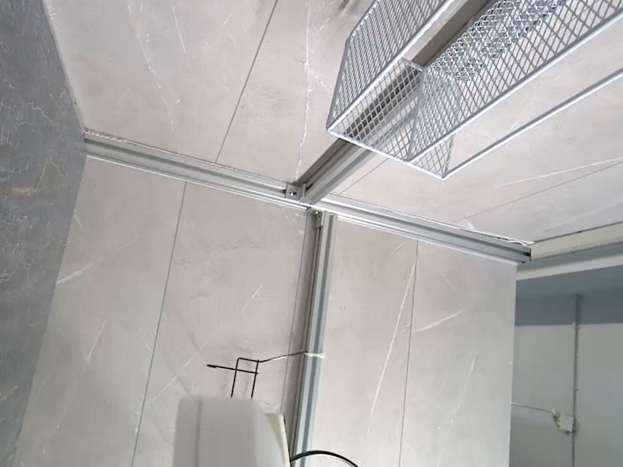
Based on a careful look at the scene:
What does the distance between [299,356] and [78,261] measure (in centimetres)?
44.4

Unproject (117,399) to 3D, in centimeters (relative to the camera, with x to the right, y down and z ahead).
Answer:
(-34.4, 27.3, 70.3)

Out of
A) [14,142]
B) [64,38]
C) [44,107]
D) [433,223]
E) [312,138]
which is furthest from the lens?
[433,223]

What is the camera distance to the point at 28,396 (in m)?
0.598

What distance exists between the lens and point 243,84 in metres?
0.570

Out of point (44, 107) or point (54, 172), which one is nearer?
point (44, 107)

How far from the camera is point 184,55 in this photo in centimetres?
52.6

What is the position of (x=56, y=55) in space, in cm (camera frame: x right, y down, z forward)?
(-29.1, -18.9, 46.4)

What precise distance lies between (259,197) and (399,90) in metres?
0.461

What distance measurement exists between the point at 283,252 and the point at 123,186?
333mm

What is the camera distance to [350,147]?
26.24 inches

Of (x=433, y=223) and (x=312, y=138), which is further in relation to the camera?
(x=433, y=223)

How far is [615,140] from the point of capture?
2.027 feet

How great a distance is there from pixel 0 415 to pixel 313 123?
56.1 centimetres

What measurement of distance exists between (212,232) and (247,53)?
0.385 m

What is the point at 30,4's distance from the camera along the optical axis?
1.224 ft

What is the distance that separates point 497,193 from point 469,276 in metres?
0.265

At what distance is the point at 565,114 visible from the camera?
57.4 cm

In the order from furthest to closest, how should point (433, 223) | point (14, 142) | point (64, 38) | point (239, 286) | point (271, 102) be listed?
1. point (433, 223)
2. point (239, 286)
3. point (271, 102)
4. point (64, 38)
5. point (14, 142)

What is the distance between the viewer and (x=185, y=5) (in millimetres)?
449

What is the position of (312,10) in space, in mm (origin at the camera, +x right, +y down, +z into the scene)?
(-4, -205, 451)

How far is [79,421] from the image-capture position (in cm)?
67.2

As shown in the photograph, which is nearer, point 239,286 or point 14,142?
point 14,142
